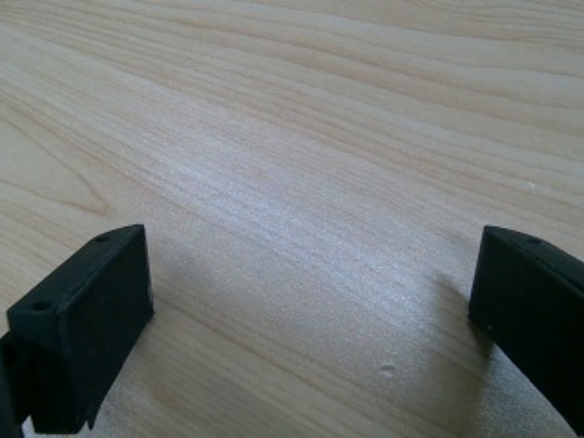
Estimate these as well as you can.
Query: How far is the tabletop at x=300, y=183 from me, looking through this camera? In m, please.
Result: 0.120 metres
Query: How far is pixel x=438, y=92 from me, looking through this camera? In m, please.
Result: 0.139 metres
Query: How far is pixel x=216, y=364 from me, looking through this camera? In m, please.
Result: 0.095 metres
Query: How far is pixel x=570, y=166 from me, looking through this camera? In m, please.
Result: 0.126 metres
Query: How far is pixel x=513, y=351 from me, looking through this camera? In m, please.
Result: 0.079 metres
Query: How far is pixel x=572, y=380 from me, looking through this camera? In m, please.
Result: 0.067 metres
